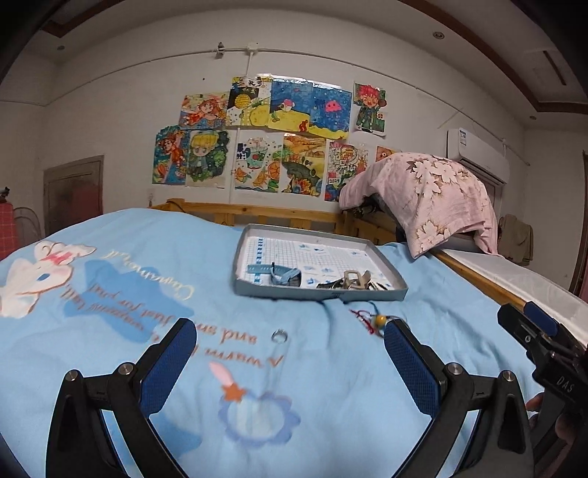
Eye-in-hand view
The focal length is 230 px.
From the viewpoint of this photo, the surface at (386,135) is 122.7 cm away.
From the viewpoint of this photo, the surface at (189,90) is 102.5 cm away.
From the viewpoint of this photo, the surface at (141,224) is 44.6 cm away.
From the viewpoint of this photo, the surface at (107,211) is 120.2 cm away.
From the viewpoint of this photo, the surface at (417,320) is 32.9 cm away.
